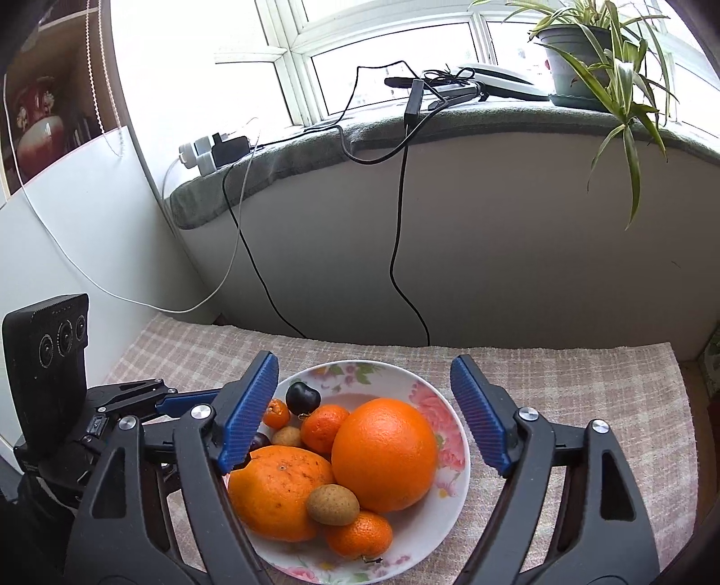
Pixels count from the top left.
Looking through the camera, pixel 354,124 is about 0.28 m away.
The camera sees pixel 215,116 at a depth of 0.55 m.
The straight-line distance between pixel 524,441 and pixel 354,124 is 0.32 m.
Between pixel 440,308 and pixel 524,441, the greater distance from the camera belongs to pixel 440,308.
The segment joining pixel 379,434 and pixel 512,436 has a length of 0.09 m.
The camera's distance to pixel 379,434 comes out to 0.13 m.
